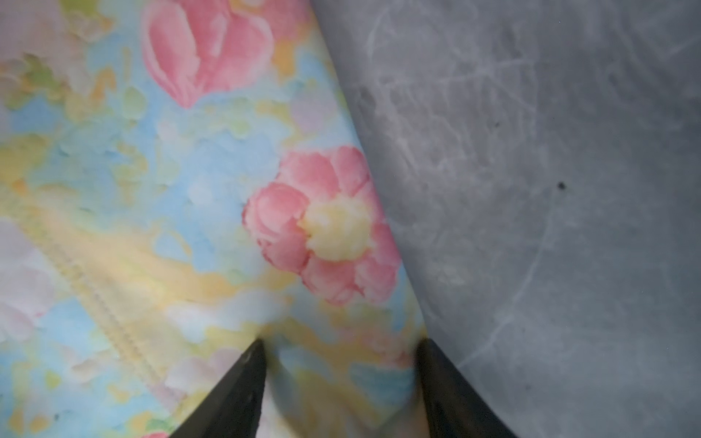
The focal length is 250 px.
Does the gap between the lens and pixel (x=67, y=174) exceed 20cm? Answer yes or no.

No

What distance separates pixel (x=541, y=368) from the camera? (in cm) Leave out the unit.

10

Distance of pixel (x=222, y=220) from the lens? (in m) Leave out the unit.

0.08

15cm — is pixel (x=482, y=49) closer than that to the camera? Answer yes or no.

Yes

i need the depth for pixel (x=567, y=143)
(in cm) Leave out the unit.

9

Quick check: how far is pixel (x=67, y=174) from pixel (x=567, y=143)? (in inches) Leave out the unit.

7

